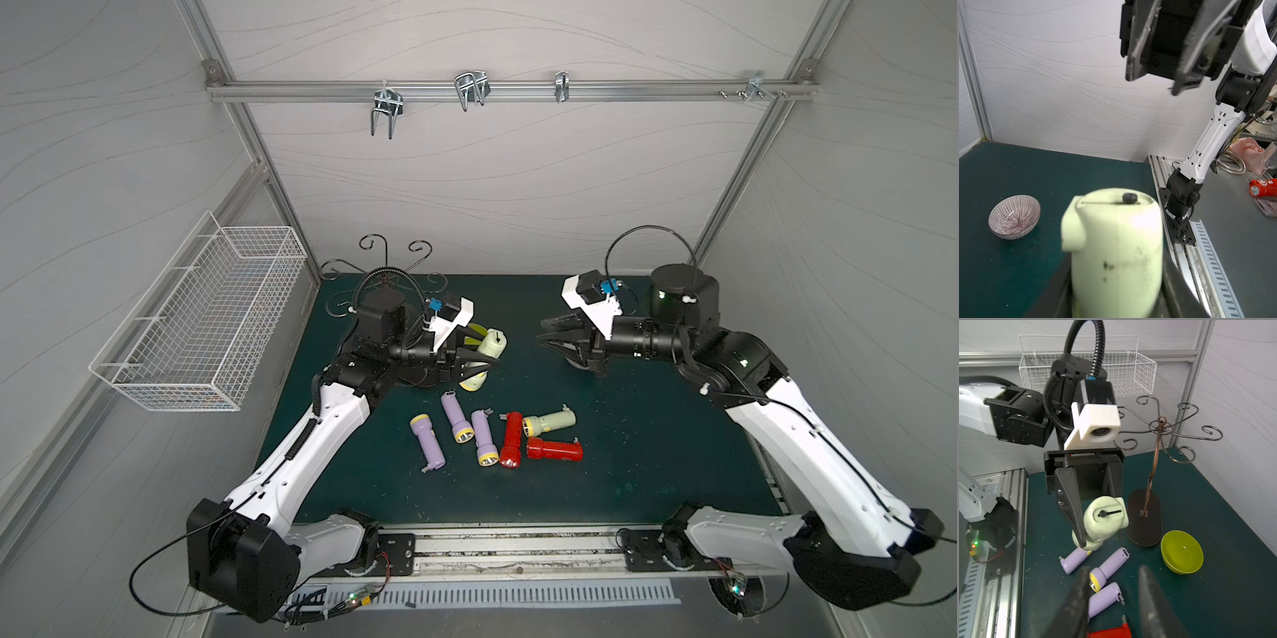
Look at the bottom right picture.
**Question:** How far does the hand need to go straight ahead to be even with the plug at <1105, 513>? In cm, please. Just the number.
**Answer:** 7.0

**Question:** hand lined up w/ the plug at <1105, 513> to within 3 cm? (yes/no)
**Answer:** yes

